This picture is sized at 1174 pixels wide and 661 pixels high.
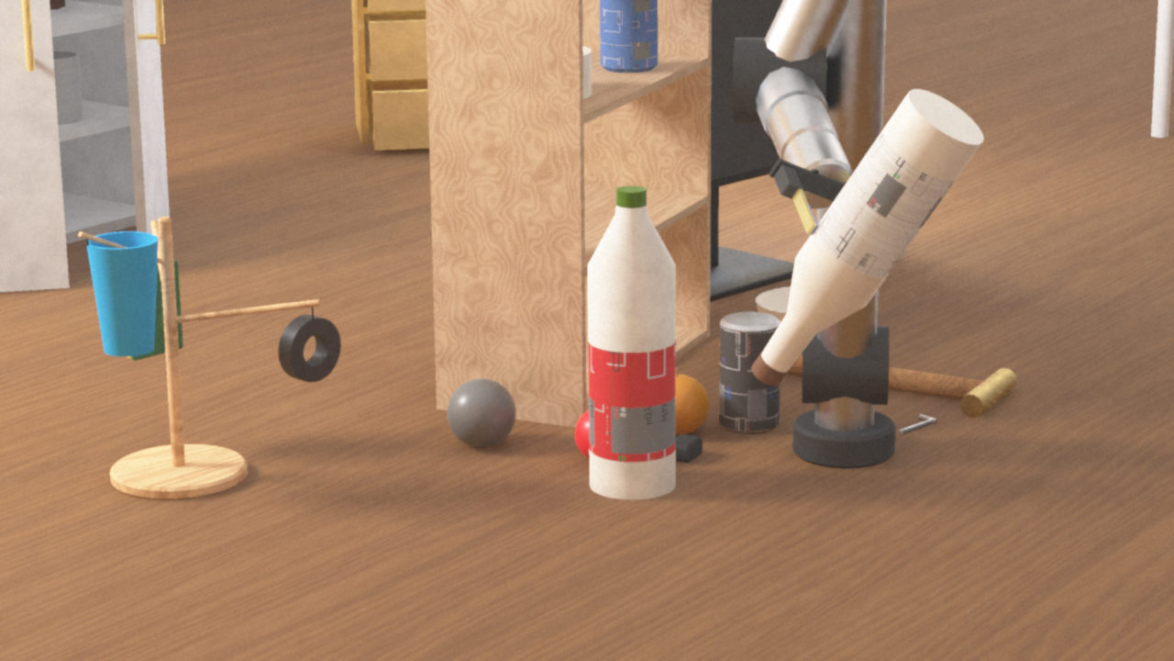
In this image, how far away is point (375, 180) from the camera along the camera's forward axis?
395.4 centimetres

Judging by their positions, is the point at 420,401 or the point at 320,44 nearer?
the point at 420,401

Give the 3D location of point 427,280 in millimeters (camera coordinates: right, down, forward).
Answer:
(-212, -67, 3379)

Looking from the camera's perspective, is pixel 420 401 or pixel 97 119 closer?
pixel 420 401

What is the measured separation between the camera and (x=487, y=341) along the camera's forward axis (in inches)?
110.18

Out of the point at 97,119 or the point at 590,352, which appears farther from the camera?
the point at 97,119

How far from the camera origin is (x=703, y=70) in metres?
3.02

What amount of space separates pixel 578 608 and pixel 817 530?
0.990 feet

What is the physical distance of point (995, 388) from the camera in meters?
2.83

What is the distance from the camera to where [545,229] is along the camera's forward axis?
2733 mm

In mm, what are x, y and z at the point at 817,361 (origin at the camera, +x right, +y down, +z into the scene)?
(239, 32, 2627)

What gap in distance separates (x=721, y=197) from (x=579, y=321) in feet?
3.64

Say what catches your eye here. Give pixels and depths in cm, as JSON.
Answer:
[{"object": "can", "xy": [736, 378], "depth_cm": 273.5}, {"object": "ball", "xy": [481, 412], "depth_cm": 267.7}]

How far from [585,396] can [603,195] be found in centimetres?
37.6

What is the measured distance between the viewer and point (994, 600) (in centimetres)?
229.6

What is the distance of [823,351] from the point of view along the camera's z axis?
8.625 ft

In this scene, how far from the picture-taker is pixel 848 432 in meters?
2.65

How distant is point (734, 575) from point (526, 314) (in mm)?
518
